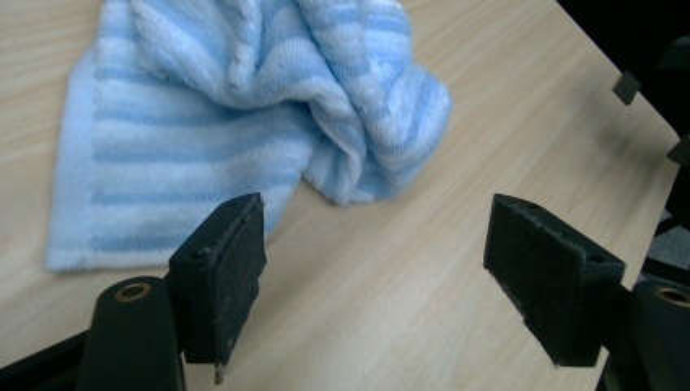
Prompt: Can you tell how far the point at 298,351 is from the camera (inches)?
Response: It's 5.8 in away.

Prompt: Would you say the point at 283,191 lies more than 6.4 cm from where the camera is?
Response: yes

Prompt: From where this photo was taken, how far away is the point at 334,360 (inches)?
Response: 6.0 in.

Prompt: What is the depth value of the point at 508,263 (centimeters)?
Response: 9.1 cm, roughly.

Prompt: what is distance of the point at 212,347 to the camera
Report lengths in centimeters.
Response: I'd estimate 7.1 cm.

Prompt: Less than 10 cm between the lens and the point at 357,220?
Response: no

